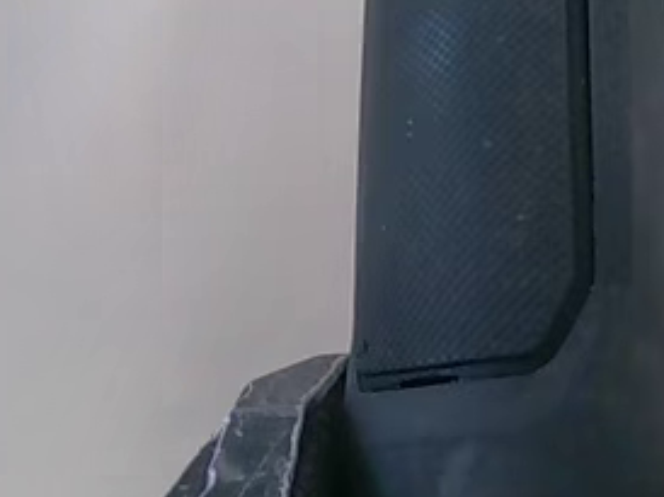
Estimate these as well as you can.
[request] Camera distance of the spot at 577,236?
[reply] Approximately 2.8 in
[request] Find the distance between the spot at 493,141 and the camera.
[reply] Approximately 3.0 in
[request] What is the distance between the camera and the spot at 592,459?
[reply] Approximately 2.7 in
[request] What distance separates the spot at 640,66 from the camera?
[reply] Approximately 2.9 in
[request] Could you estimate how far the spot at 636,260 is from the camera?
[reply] Approximately 2.8 in
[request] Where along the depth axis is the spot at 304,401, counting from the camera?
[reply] Approximately 3.2 in
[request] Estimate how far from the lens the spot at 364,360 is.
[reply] Approximately 3.2 in
